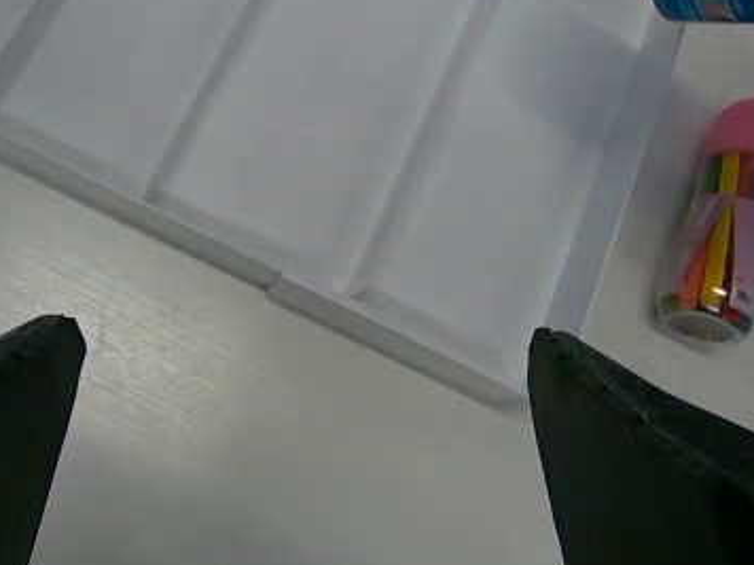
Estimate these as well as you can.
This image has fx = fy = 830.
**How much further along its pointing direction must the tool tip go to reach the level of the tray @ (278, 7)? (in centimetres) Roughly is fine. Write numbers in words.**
twenty-seven centimetres

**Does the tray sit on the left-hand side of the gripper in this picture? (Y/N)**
Y

